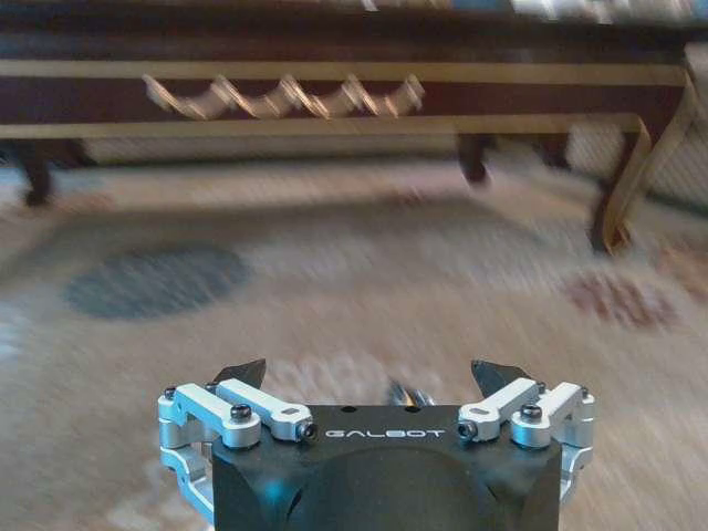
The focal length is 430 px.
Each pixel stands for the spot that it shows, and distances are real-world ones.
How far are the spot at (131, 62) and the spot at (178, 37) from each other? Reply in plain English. I get 8.6cm.
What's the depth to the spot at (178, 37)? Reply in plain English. 66.8cm or so.
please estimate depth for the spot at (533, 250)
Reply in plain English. About 117.5cm.
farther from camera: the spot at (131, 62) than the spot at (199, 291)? No.
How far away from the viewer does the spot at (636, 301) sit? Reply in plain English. That's 90.3cm.
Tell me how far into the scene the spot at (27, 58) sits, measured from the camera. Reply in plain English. Close to 65.2cm.
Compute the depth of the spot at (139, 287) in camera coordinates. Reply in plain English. 93.5cm or so.
